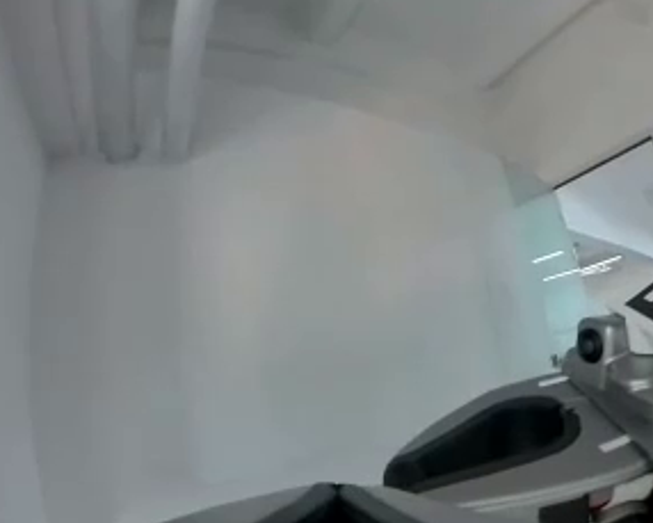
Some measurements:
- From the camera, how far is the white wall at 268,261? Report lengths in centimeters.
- approximately 121 centimetres
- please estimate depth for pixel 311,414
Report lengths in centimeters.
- approximately 108 centimetres
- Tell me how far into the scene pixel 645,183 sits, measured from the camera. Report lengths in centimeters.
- approximately 236 centimetres
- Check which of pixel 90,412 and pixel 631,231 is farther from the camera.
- pixel 631,231
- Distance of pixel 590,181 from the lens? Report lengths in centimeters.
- approximately 233 centimetres
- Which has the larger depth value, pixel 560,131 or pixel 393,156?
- pixel 560,131
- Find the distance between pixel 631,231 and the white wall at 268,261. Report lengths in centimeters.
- approximately 362 centimetres
